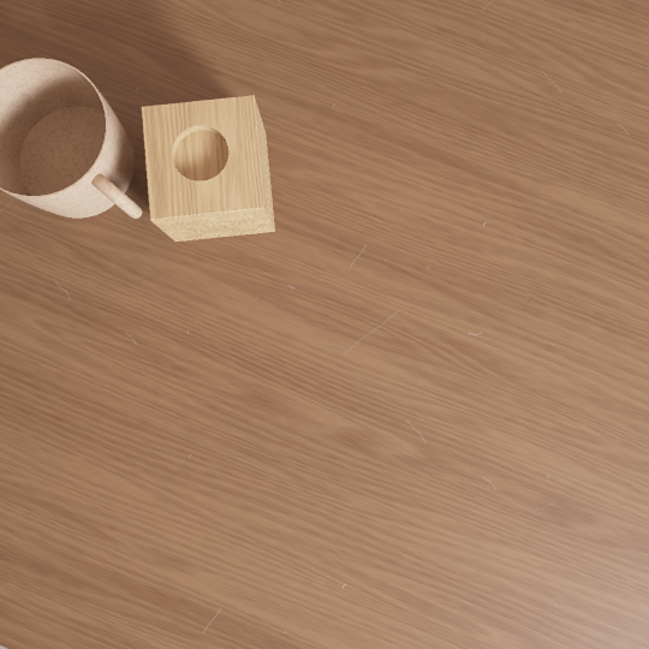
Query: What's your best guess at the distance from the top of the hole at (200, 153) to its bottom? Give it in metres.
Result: about 0.009 m
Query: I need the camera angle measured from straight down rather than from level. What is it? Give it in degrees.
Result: about 5 deg
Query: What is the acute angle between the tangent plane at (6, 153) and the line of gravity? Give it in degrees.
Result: about 5 deg
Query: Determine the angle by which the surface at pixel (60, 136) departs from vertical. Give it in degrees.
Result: about 90 deg
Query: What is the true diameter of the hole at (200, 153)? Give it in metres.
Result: about 0.039 m
